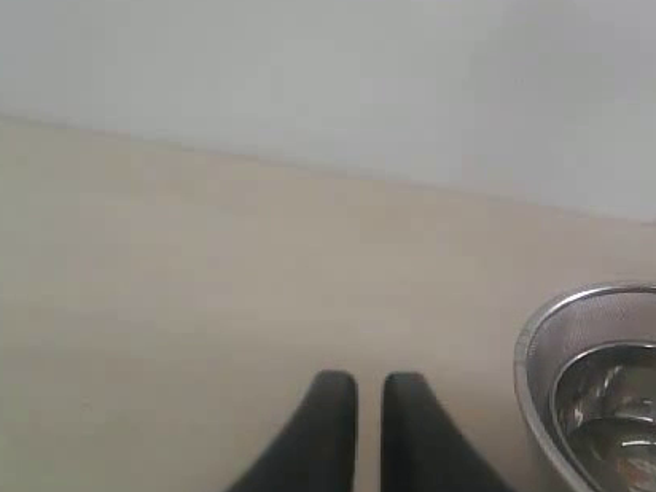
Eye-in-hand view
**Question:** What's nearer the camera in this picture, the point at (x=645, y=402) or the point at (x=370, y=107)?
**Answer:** The point at (x=645, y=402).

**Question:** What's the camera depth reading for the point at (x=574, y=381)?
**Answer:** About 36.5cm.

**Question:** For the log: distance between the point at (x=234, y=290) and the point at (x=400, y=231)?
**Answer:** About 16.5cm.

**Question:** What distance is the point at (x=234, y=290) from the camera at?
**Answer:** About 50.4cm.

